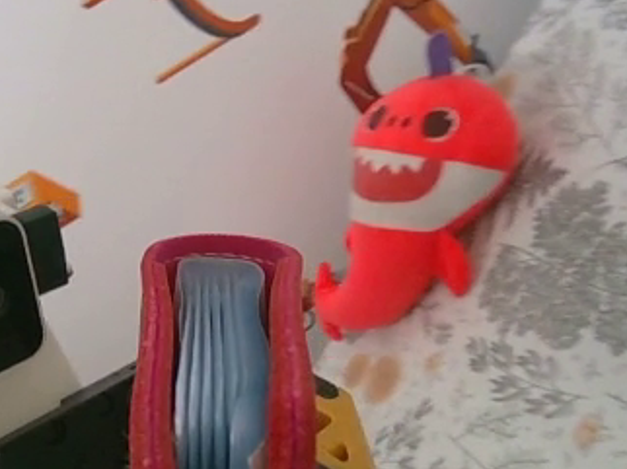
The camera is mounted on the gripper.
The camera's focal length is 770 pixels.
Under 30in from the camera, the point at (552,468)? Yes
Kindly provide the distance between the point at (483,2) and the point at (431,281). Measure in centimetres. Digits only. 29.1
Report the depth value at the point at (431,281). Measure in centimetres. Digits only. 57.3
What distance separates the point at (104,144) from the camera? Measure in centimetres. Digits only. 65.0
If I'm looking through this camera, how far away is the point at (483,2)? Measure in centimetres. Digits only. 72.4
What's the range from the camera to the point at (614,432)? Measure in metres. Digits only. 0.388
